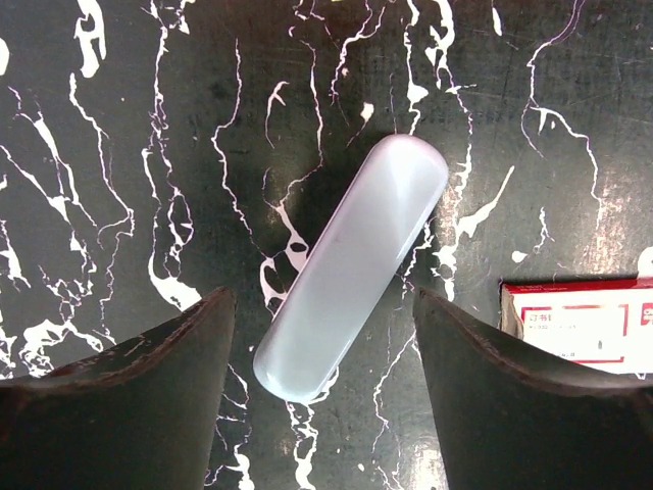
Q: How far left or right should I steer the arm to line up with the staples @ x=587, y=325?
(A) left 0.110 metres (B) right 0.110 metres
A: (B) right 0.110 metres
